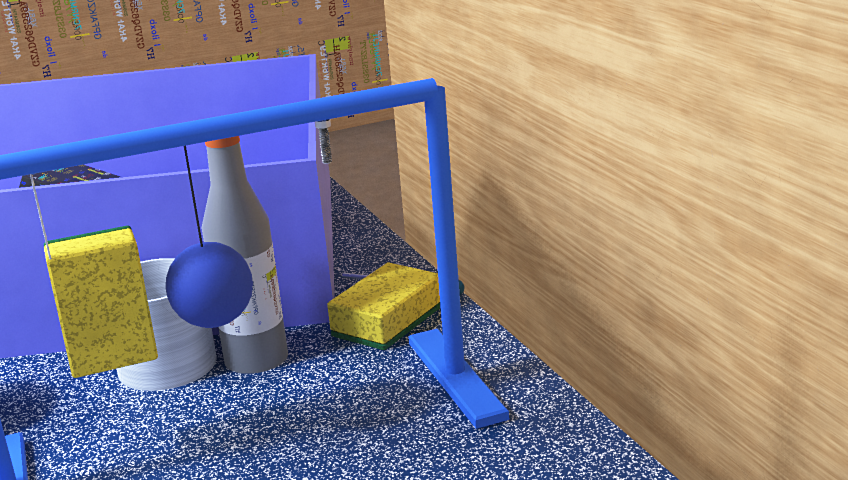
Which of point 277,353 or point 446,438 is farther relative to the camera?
point 277,353

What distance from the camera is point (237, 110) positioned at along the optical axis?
143.2 centimetres

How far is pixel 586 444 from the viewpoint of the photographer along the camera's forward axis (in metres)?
0.898

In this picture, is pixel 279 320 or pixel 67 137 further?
pixel 67 137

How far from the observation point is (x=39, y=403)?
1021mm

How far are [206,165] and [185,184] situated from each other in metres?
0.411

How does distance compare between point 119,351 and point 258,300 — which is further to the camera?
point 258,300

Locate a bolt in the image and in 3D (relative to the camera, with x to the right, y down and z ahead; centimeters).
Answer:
[324,140], at (-7.7, -7.7, 87.8)

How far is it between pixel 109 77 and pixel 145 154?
0.107 m

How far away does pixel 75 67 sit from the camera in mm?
3933

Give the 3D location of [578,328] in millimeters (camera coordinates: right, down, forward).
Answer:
(208, 119, 1524)

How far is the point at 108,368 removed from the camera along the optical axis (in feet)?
2.880

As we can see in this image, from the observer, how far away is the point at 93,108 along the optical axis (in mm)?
1414

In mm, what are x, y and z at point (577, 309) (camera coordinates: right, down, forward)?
(205, 93, 1513)

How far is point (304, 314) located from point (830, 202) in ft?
1.651

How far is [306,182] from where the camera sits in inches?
41.79

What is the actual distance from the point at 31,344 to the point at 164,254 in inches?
6.42

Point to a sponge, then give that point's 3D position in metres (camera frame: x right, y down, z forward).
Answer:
(384, 306), at (-0.037, 0.062, 1.063)

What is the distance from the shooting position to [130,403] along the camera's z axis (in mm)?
1009
